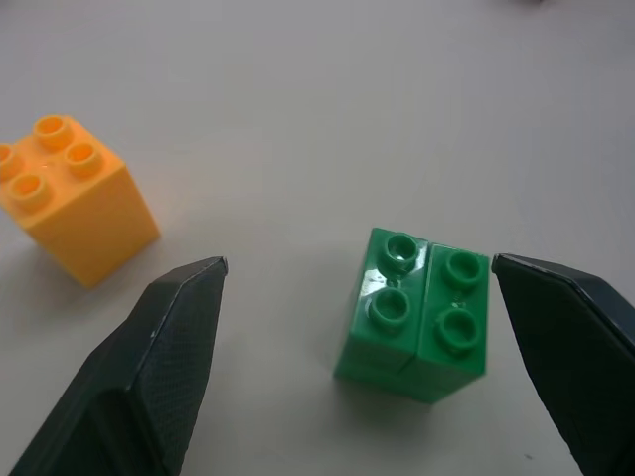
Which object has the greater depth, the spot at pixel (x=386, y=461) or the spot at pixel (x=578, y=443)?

That would be the spot at pixel (x=386, y=461).

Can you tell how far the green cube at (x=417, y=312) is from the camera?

8.8 centimetres, roughly.

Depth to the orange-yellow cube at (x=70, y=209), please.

10.0 centimetres.

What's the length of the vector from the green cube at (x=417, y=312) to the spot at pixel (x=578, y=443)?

Roughly 3.7 centimetres in a straight line.

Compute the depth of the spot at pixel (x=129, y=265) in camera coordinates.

Its depth is about 12.5 centimetres.

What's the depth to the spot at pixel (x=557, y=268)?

Estimated at 8.1 centimetres.

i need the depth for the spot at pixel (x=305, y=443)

Its depth is about 9.7 centimetres.

